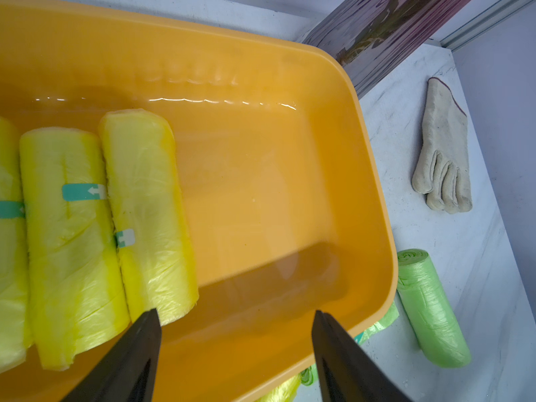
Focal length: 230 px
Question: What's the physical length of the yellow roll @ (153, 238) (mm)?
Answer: 138 millimeters

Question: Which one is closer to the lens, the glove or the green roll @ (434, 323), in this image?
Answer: the green roll

